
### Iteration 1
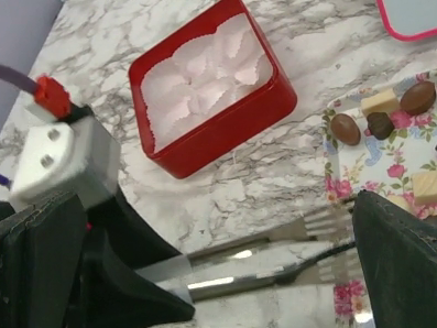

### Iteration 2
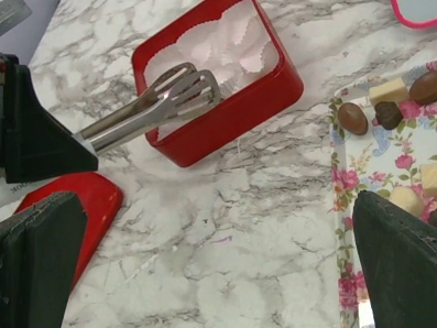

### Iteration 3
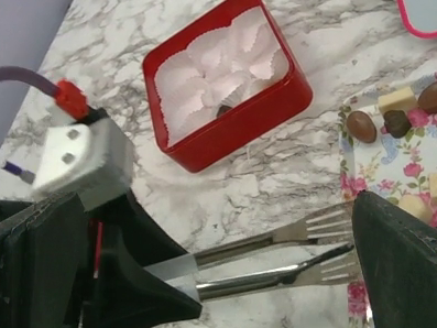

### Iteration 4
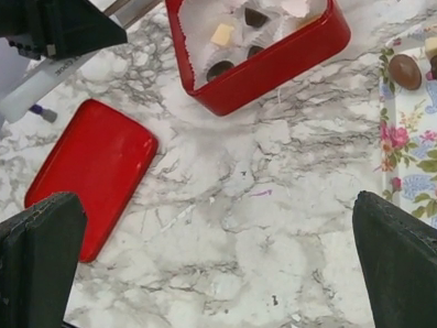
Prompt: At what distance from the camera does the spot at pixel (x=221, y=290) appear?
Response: Approximately 48.1 centimeters.

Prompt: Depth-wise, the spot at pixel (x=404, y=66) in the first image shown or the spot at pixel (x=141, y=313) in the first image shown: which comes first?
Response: The spot at pixel (x=141, y=313) in the first image shown is nearer the lens.

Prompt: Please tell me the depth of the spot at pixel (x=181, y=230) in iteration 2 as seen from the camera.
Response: Close to 54.3 centimeters.

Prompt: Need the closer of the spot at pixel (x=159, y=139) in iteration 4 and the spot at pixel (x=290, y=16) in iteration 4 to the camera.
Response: Going with the spot at pixel (x=290, y=16) in iteration 4.

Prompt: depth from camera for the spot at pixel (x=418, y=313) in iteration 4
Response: That's 9.7 centimeters.

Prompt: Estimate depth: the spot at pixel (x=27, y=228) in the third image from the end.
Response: 11.2 centimeters.

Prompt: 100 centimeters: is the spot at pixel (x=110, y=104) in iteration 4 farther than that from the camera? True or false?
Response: False.

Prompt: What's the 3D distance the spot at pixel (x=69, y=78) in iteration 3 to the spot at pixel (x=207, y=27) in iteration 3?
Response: Just about 33.1 centimeters.

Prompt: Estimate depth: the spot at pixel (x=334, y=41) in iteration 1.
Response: I'd estimate 56.4 centimeters.

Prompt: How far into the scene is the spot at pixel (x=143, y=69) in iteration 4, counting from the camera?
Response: 67.0 centimeters.

